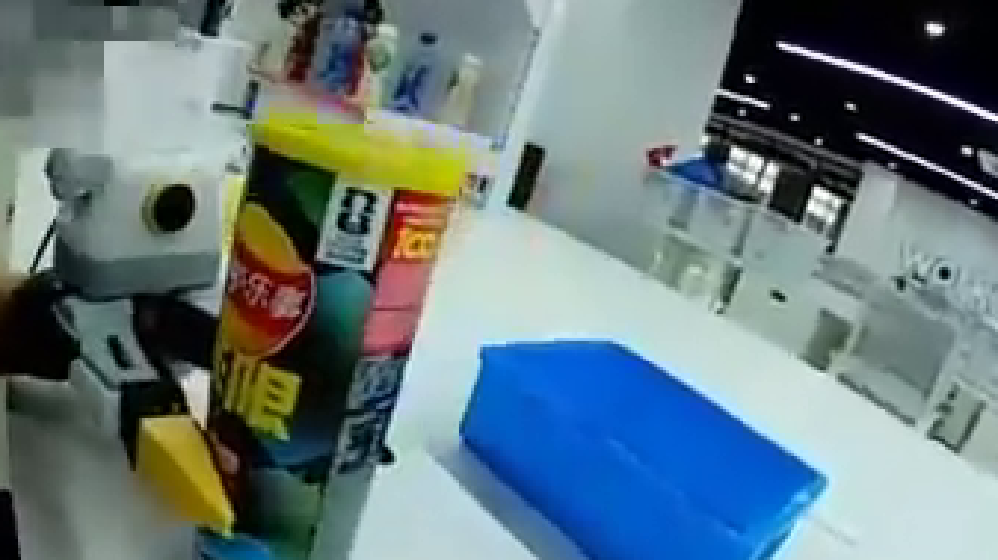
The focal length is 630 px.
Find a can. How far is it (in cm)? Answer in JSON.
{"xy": [342, 223], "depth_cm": 16.4}
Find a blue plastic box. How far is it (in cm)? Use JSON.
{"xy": [670, 493], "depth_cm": 31.7}
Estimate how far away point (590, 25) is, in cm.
288.3
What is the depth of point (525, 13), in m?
1.281
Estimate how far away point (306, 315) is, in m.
0.173
